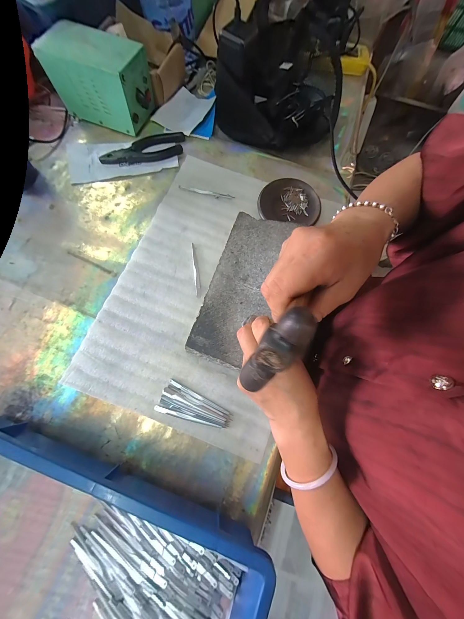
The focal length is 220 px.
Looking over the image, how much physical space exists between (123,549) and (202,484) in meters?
0.114

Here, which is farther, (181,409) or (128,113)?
(128,113)

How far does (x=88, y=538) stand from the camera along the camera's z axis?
28.1 cm

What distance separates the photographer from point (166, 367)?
0.344m

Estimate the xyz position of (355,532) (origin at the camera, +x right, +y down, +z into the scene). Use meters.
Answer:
(0.122, 0.220, 0.218)

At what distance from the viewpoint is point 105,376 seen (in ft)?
1.110

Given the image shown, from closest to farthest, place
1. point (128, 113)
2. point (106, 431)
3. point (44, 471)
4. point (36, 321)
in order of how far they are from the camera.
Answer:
point (44, 471) < point (106, 431) < point (36, 321) < point (128, 113)

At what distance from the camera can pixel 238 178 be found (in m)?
0.429

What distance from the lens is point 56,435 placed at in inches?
12.51

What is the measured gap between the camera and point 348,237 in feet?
0.512

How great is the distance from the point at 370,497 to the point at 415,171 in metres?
0.326

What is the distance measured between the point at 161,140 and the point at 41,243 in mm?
302

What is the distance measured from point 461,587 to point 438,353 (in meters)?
0.152

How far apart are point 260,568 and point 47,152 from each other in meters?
0.741

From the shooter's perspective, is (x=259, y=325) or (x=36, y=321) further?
(x=36, y=321)

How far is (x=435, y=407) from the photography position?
0.175m

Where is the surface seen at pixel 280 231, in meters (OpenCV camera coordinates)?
(0.076, -0.122, 0.346)

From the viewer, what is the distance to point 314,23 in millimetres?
457

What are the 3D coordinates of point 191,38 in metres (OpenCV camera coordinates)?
(-0.088, -0.588, 0.478)

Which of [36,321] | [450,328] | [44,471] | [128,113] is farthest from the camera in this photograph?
[128,113]

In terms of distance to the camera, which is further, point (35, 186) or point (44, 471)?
point (35, 186)

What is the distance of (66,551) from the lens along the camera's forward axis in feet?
0.925

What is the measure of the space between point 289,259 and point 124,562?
40.5 cm
